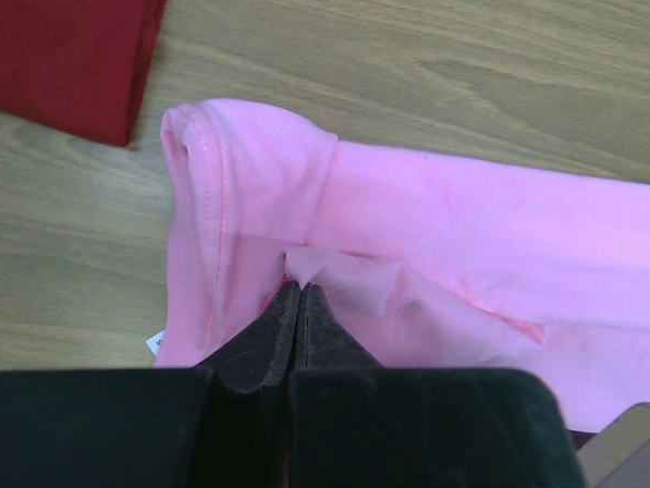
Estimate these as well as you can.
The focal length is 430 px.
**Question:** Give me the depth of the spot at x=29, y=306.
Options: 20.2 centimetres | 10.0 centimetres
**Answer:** 20.2 centimetres

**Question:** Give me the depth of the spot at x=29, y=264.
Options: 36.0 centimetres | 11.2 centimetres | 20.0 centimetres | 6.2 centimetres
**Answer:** 20.0 centimetres

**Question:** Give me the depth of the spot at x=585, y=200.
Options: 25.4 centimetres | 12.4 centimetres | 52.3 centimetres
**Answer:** 25.4 centimetres

